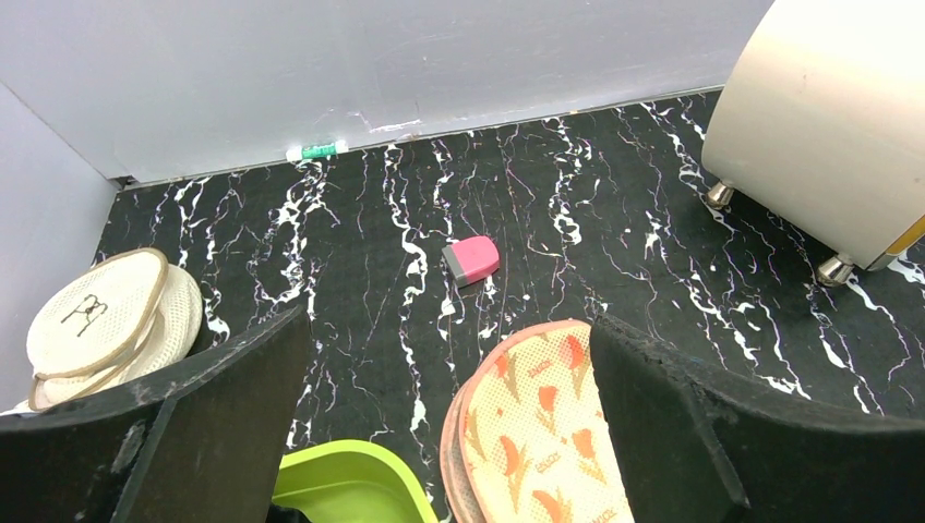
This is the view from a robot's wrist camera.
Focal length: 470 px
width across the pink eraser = 5.3 cm
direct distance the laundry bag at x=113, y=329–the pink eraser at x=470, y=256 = 35.4 cm
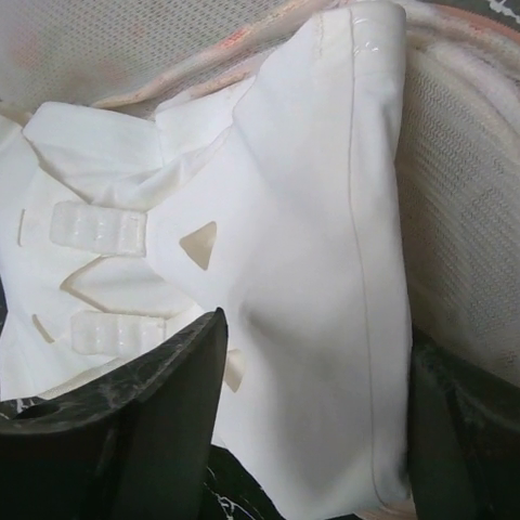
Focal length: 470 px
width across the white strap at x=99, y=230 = 1.9 cm
